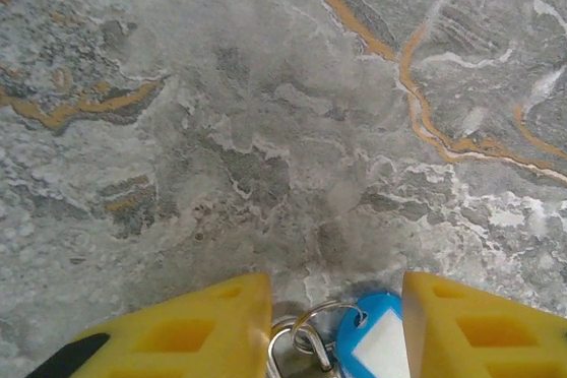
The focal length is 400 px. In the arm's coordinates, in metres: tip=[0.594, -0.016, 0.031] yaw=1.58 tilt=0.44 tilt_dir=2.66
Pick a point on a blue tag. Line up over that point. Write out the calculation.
Blue tag: pixel (371, 348)
Spot straight below the gripper: (330, 285)
Gap right in the image ≈ 0.010 m
Gap up in the image ≈ -0.016 m
Image right, in the arm's axes = (cos(yaw), sin(yaw)) = (cos(1.58), sin(1.58)) = (-0.009, 1.000)
Image up, in the arm's axes = (-sin(yaw), cos(yaw)) = (-1.000, -0.009)
Move = gap right * image right + gap up * image up = 0.010 * (-0.009, 1.000) + (-0.016) * (-1.000, -0.009) = (0.016, 0.010) m
Target = tip + move = (0.594, -0.016) + (0.016, 0.010) = (0.610, -0.006) m
Length of the move = sqrt(0.016^2 + 0.010^2) = 0.019 m
Lined up to begin with (within 0.02 m)? 0.019 < 0.02, so yes
